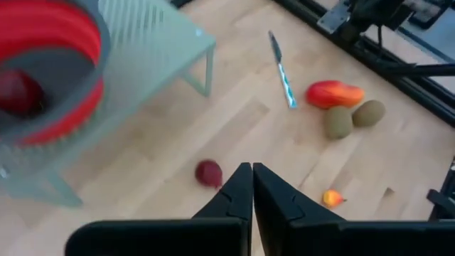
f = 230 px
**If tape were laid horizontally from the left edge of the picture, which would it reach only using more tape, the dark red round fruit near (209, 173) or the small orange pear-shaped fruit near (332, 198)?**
The small orange pear-shaped fruit.

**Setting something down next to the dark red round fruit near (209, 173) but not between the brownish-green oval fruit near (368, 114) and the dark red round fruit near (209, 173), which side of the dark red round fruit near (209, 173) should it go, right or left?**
Left.

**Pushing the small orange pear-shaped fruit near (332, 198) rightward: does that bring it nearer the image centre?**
No.

